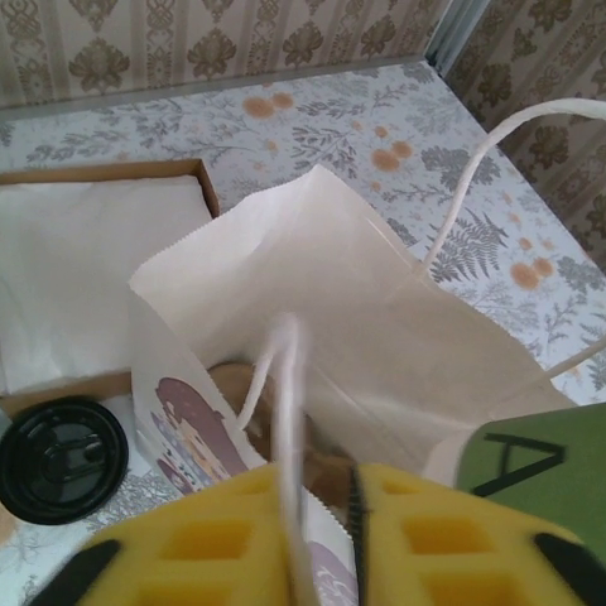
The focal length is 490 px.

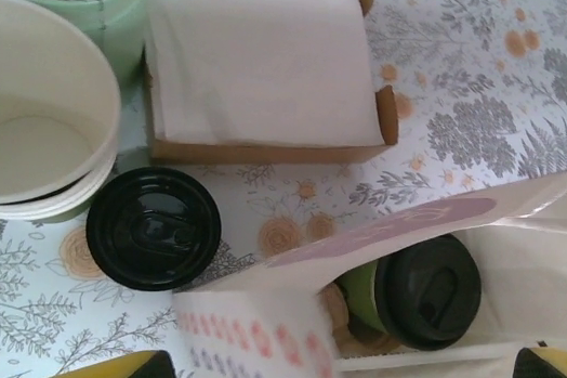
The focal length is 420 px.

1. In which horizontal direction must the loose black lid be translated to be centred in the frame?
right
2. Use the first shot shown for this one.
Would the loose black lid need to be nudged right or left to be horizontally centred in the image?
right
